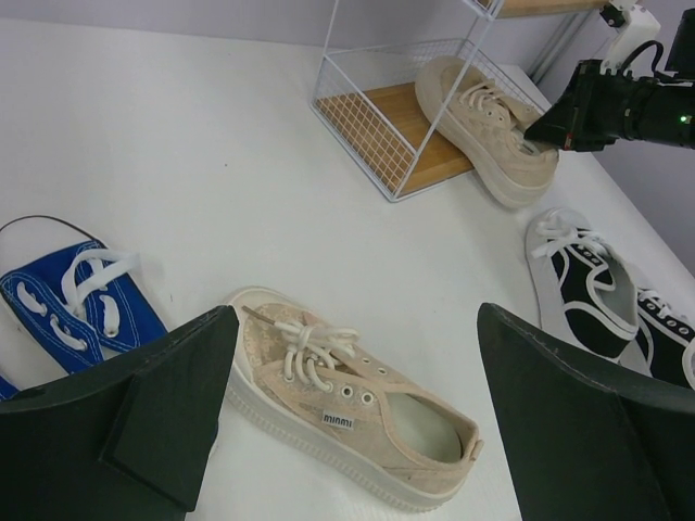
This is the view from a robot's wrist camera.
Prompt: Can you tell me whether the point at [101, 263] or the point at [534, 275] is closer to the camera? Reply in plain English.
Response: Looks like the point at [101, 263].

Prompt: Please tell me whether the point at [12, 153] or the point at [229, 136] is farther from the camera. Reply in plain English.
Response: the point at [229, 136]

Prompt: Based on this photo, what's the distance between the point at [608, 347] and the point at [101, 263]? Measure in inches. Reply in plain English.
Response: About 19.1 inches apart.

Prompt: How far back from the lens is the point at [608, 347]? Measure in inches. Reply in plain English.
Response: The point at [608, 347] sits about 17.2 inches away.

